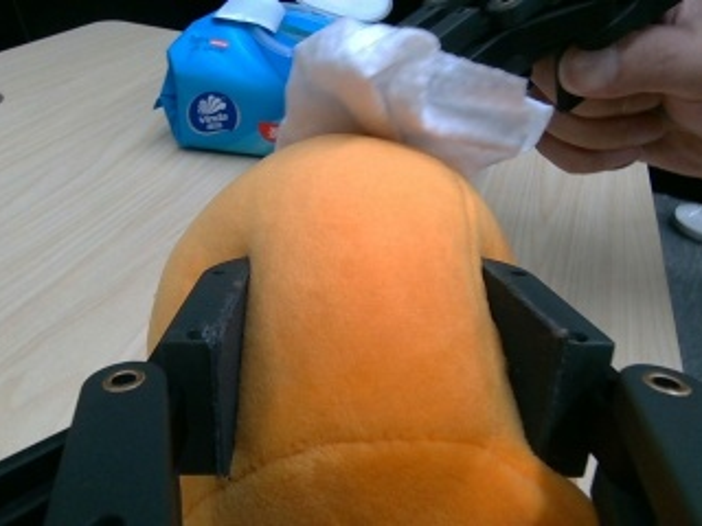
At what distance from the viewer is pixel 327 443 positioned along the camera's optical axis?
2.87 inches

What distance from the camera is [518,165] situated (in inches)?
13.94

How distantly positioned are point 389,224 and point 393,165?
15 mm

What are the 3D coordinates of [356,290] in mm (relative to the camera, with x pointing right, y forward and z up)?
(1, 83, -5)

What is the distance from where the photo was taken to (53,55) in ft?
1.500

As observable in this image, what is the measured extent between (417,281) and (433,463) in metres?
0.030

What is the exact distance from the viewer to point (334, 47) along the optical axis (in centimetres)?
11.9

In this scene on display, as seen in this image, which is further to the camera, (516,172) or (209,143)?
(516,172)

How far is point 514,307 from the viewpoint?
0.086 metres

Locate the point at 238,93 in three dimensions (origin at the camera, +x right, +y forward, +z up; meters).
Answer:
(-0.072, 0.300, 0.109)

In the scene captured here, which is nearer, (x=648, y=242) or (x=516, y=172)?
(x=648, y=242)

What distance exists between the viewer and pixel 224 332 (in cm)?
7.3

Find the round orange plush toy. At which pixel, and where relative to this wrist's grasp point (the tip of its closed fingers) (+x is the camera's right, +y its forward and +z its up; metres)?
(360, 362), offset (-0.001, -0.036, -0.009)

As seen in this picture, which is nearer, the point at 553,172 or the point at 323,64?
the point at 323,64

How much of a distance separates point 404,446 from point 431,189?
0.049m

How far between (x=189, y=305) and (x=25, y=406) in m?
0.149

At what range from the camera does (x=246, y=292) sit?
90 millimetres

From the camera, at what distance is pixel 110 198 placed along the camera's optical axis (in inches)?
11.15
